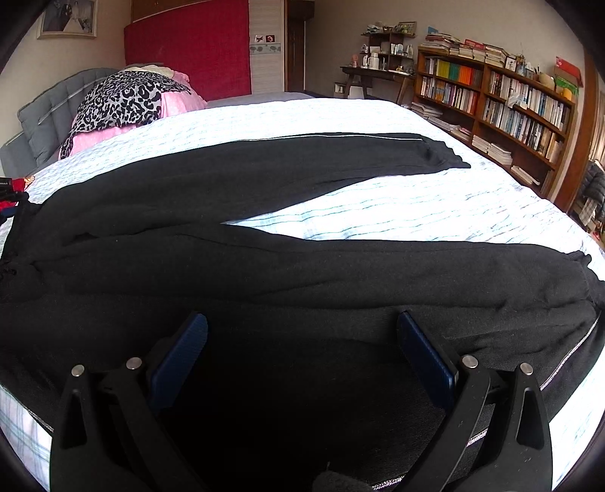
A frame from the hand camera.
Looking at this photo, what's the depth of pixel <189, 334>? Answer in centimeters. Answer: around 8.8 cm
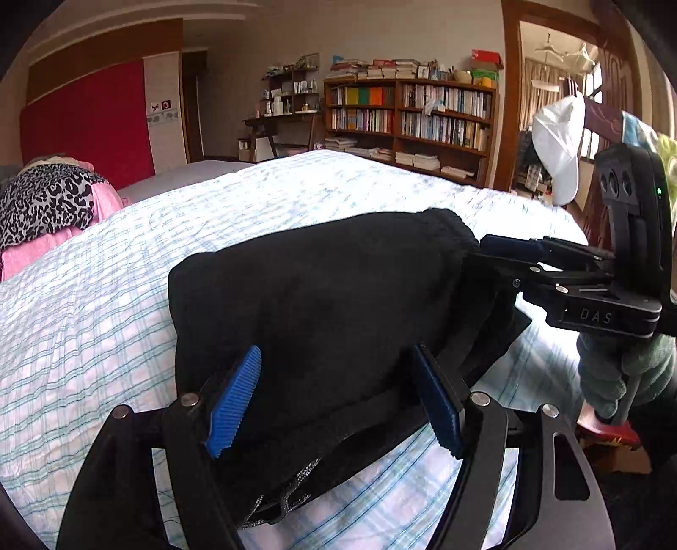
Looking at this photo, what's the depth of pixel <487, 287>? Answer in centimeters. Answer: around 14.9 cm
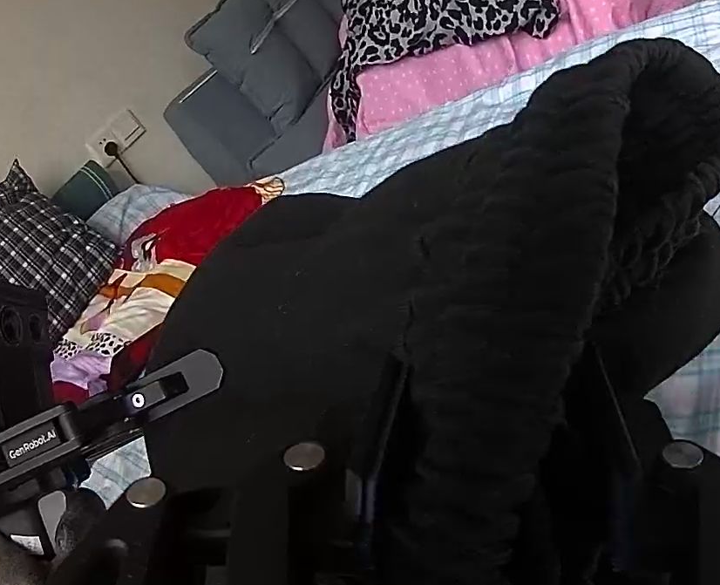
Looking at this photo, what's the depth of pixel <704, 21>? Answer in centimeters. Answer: around 41.7 cm
